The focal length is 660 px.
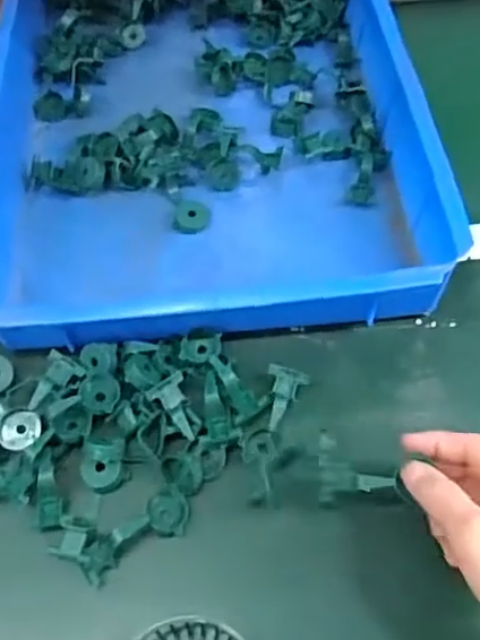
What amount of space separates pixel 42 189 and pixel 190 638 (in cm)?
38.6

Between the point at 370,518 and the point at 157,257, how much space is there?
10.10 inches

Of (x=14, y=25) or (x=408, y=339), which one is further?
(x=14, y=25)

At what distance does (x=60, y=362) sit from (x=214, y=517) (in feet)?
0.514

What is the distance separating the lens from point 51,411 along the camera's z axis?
456 mm

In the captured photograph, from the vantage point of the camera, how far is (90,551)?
428mm

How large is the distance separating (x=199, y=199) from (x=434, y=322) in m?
0.223

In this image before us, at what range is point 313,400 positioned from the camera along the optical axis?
49.1 cm

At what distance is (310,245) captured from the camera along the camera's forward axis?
533 mm

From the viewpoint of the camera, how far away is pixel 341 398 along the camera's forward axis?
0.488 m

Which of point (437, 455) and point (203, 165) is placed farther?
point (203, 165)

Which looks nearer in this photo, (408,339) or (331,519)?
(331,519)

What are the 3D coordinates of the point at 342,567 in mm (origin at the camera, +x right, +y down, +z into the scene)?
(66, 159, 434)

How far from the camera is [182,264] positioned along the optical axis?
530mm

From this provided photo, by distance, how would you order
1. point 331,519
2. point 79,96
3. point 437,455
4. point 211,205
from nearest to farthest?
point 437,455 < point 331,519 < point 211,205 < point 79,96

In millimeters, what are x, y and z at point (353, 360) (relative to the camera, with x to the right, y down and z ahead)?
(86, 30, 499)

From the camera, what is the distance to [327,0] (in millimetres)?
672

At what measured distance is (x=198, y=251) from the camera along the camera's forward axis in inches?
21.20

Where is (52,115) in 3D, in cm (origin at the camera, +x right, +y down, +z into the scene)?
(-18.5, -20.2, 64.2)

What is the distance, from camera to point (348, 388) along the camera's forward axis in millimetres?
490

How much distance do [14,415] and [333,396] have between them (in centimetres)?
22.8

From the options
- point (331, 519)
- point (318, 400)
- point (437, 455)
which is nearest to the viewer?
point (437, 455)

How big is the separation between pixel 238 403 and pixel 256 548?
0.321ft
